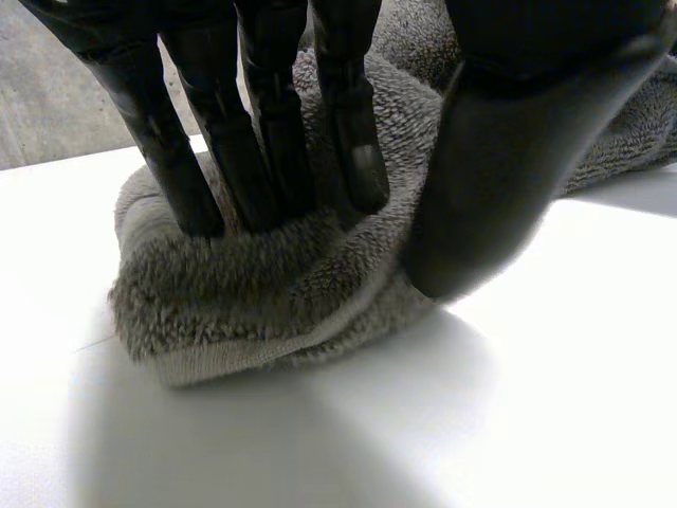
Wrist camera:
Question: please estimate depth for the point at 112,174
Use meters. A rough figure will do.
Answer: 0.49

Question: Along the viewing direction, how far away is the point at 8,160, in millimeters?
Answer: 521

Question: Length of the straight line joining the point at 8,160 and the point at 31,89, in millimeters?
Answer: 94

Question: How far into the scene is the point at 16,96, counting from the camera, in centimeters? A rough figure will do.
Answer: 51

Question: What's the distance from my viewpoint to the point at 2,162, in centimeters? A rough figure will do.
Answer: 52

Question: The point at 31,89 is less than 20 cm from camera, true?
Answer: No.

